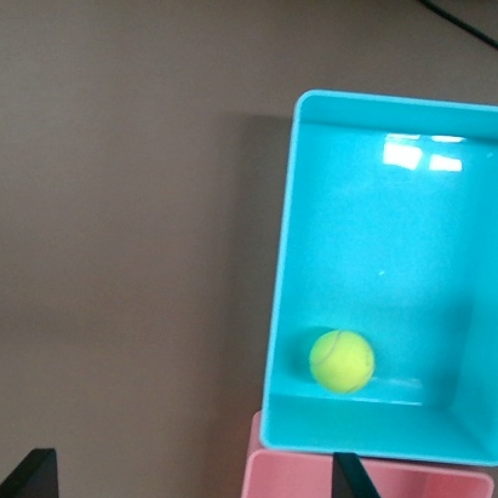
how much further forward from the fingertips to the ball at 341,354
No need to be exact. approx. 306mm
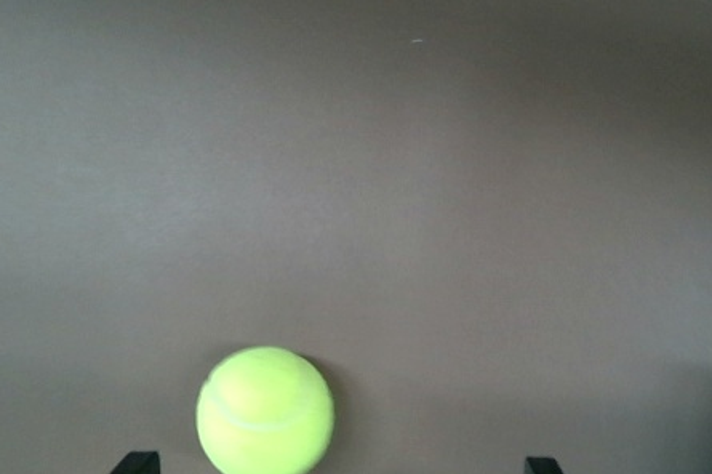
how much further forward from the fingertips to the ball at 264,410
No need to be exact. approx. 146mm
